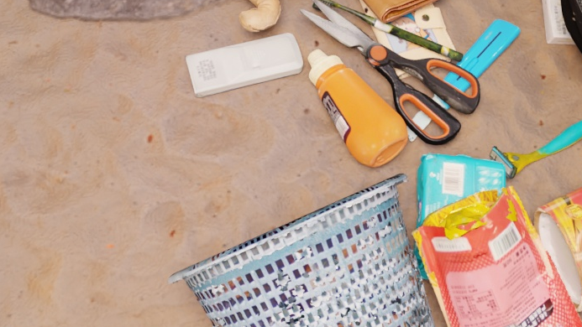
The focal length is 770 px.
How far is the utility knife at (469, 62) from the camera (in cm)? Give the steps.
Edge pixels: (511, 23), (408, 136)
Physical size across the line of sight ≈ 17.9 cm
Size in pixels = √((511 - 408)² + (136 - 23)²) = 153 px
Distance from the camera = focal length · physical size / size in pixels = 770 · 17.9 / 153 = 90.1 cm
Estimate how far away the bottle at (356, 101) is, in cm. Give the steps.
Edge pixels: (307, 58), (401, 151)
Physical size across the line of sight ≈ 14.5 cm
Size in pixels = √((401 - 307)² + (151 - 58)²) = 132 px
Distance from the camera = focal length · physical size / size in pixels = 770 · 14.5 / 132 = 84.6 cm
